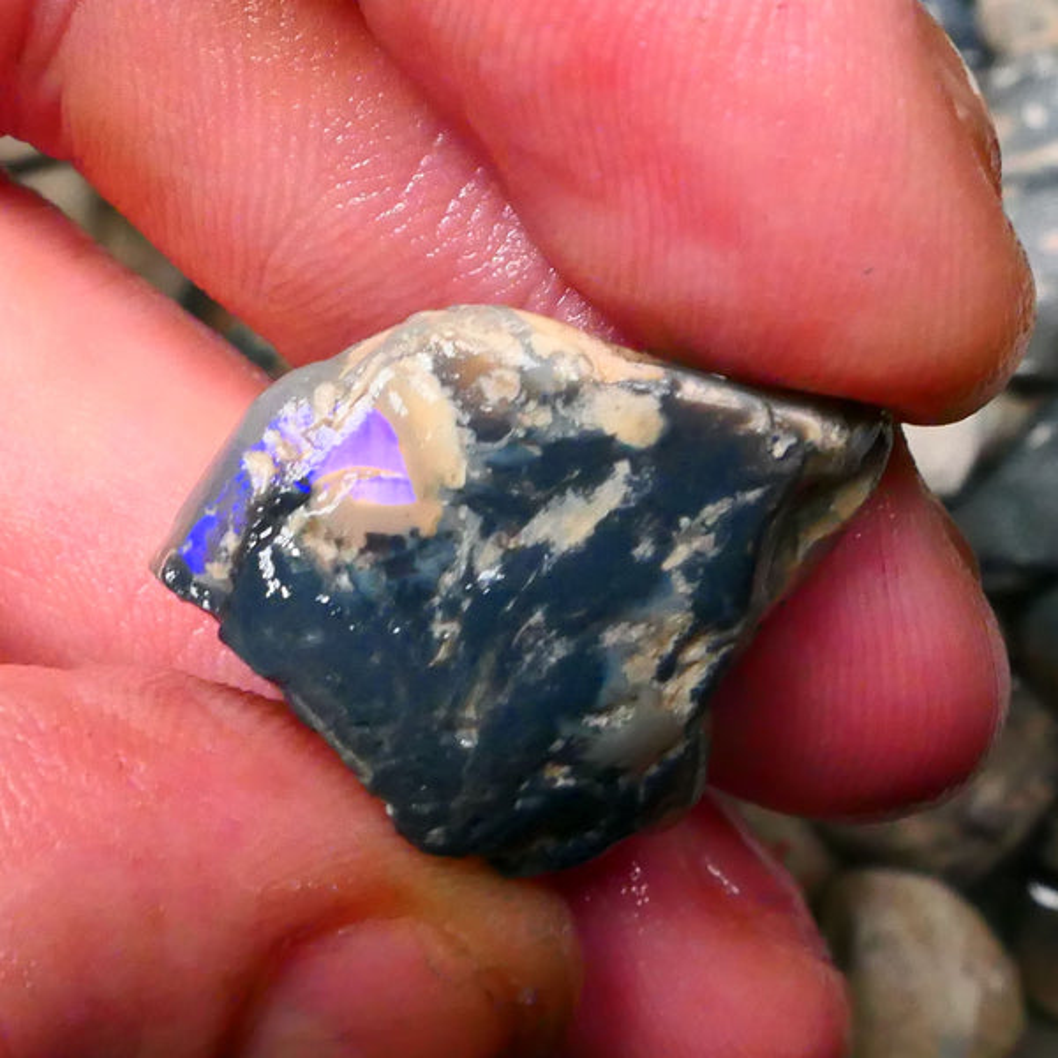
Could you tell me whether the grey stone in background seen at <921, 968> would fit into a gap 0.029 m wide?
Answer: Yes.
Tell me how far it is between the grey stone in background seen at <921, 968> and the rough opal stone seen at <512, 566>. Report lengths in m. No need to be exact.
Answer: Best guess: 0.07 m.
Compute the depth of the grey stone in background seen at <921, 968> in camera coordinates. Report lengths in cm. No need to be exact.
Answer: The depth is 15 cm.
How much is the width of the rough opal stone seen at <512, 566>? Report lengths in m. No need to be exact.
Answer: About 0.03 m.
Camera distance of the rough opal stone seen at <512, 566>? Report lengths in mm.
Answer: It's roughly 88 mm from the lens.
